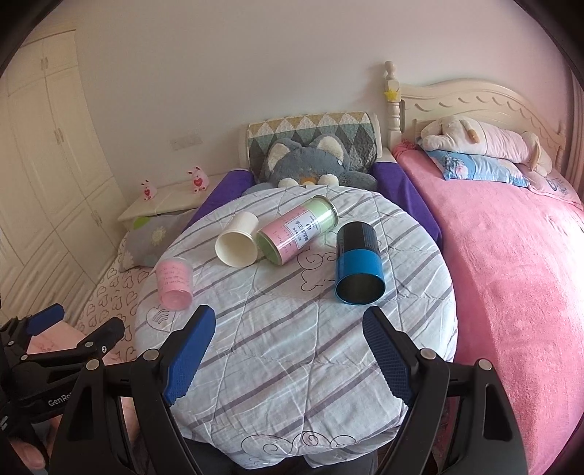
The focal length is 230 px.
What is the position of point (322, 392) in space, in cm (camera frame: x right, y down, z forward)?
(3.7, 15.4, 20.7)

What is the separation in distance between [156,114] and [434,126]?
5.779ft

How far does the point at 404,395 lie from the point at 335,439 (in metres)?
0.180

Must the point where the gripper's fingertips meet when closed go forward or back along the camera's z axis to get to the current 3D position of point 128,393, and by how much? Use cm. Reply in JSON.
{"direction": "back", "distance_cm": 7.2}

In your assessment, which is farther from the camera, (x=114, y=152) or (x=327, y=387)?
(x=114, y=152)

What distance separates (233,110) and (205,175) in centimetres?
45.2

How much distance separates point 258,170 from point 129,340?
1.065 meters

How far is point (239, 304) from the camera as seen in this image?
324 millimetres

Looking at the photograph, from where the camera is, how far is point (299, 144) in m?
0.979

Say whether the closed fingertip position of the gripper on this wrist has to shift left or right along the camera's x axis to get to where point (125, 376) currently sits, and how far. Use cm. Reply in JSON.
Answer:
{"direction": "left", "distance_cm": 6.3}

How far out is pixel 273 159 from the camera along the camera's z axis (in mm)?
1027

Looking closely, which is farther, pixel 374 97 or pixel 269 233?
pixel 374 97

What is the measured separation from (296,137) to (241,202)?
2.203 feet

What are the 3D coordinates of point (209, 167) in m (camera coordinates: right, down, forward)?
(-0.547, -0.575, 1.421)

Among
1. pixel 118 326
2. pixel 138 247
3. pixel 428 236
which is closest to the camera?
pixel 118 326

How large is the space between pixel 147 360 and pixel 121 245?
1.720 metres

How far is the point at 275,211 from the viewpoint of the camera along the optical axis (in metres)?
0.500

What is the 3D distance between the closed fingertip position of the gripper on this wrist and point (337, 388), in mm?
147

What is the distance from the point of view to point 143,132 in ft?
4.160

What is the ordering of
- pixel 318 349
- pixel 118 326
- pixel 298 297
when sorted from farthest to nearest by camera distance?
pixel 298 297 → pixel 318 349 → pixel 118 326

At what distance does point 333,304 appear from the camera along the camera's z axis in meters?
0.297

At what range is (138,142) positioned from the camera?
1.324 meters

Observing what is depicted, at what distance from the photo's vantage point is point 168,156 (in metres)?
1.397

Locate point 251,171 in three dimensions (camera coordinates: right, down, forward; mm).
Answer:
(-199, -427, 1152)

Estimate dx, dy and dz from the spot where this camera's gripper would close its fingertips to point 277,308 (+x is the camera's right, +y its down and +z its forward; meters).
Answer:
(-0.017, 0.045, 0.179)

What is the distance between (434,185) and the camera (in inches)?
29.86

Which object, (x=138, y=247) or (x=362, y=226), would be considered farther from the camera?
(x=138, y=247)
